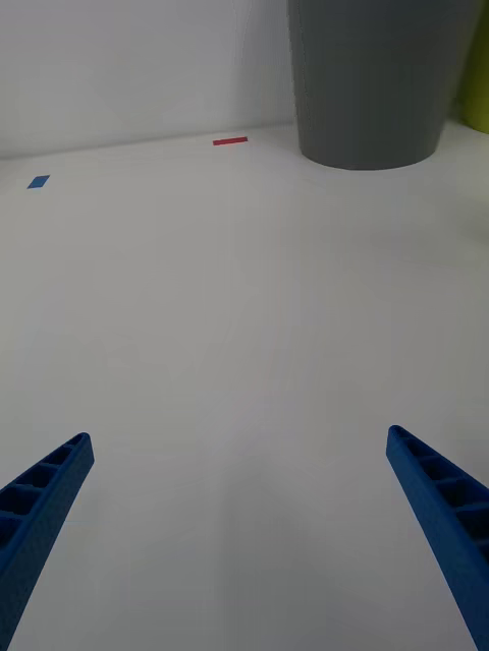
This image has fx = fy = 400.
Input: Can you tell how far the spot at (x=113, y=295) is from the camera?
Options: 0.078 meters | 0.298 meters | 0.153 meters | 0.582 meters
Output: 0.298 meters
Input: Compare the depth of the spot at (x=397, y=611) and the gray bin at (x=372, y=81). Which is farther?
Options: the spot at (x=397, y=611) | the gray bin at (x=372, y=81)
Output: the gray bin at (x=372, y=81)
Input: The spot at (x=216, y=612) or the spot at (x=49, y=240): which one is farther away from the camera?
Options: the spot at (x=49, y=240) | the spot at (x=216, y=612)
Output: the spot at (x=49, y=240)
Input: Looking at this photo, what's the depth of the spot at (x=457, y=217)?
Options: 0.197 meters | 0.117 meters | 0.332 meters | 0.558 meters
Output: 0.332 meters
Input: Between the spot at (x=372, y=361) and the spot at (x=120, y=22), which is nearer the lens?
Options: the spot at (x=372, y=361) | the spot at (x=120, y=22)
Output: the spot at (x=372, y=361)
